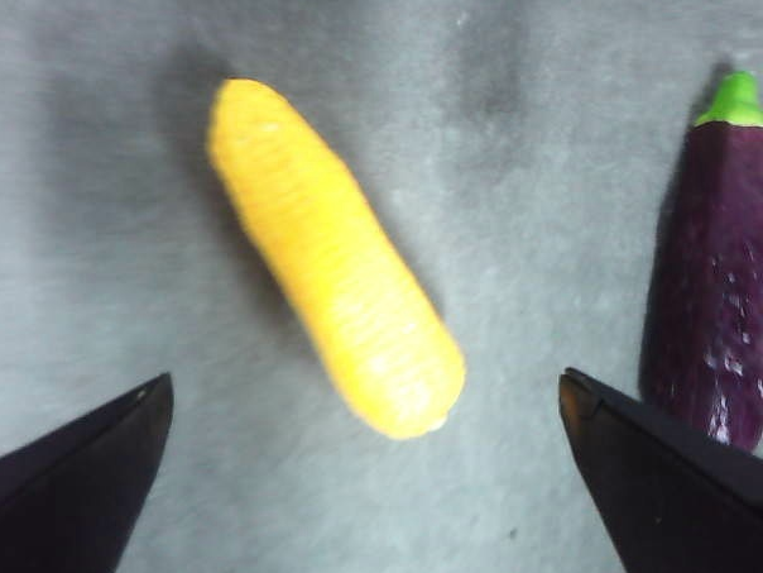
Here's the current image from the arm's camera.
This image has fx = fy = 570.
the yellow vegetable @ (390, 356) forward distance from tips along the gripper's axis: 5.8 cm
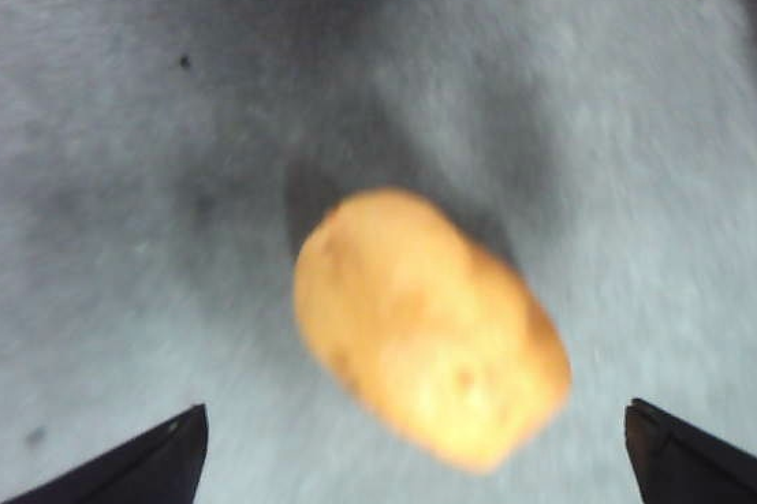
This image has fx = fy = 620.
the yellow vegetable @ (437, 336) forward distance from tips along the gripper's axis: 4.0 cm
